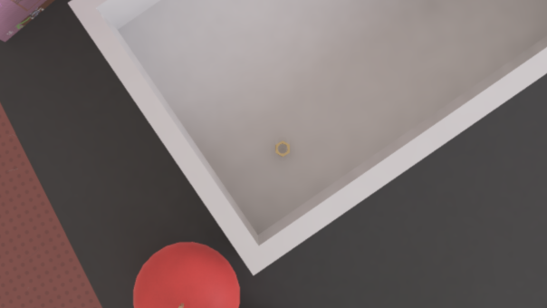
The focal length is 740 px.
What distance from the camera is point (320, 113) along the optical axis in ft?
1.70

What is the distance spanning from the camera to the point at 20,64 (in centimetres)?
51.6

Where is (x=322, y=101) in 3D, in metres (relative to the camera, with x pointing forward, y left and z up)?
(0.518, -0.034, 0.036)

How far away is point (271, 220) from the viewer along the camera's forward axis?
51.6 centimetres

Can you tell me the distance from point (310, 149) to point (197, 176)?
104mm

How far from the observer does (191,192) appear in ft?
1.70

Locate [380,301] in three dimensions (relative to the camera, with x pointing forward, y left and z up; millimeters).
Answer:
(520, -74, -101)

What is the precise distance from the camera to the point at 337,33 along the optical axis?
1.704ft

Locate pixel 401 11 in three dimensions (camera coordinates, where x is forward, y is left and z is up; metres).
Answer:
(0.521, -0.090, 0.100)

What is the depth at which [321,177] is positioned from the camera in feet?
1.70

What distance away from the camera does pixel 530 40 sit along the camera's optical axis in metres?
0.52

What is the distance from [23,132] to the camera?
515 millimetres

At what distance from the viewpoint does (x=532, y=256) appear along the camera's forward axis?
0.52m
